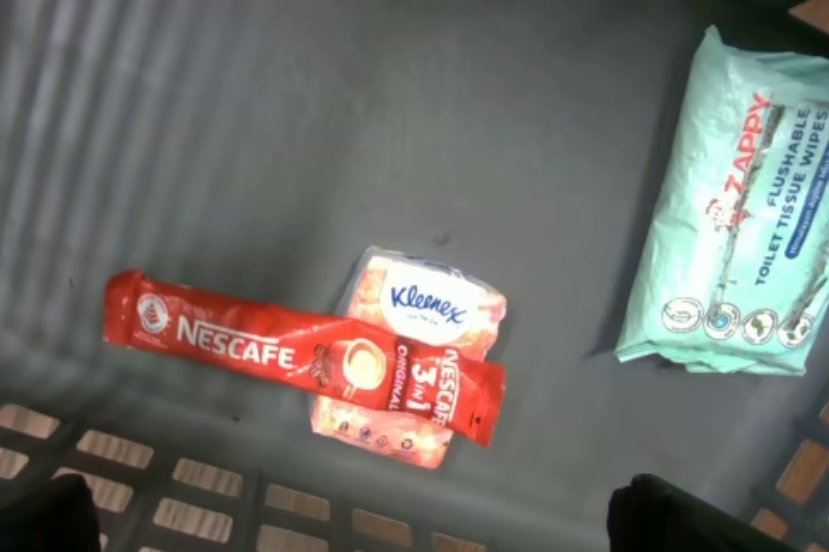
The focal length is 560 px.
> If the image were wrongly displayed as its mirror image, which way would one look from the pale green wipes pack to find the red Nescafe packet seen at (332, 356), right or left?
right
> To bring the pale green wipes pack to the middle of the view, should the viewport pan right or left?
right
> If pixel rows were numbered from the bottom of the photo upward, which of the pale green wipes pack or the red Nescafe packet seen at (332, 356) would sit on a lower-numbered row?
the red Nescafe packet
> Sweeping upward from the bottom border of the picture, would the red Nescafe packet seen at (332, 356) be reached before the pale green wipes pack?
yes
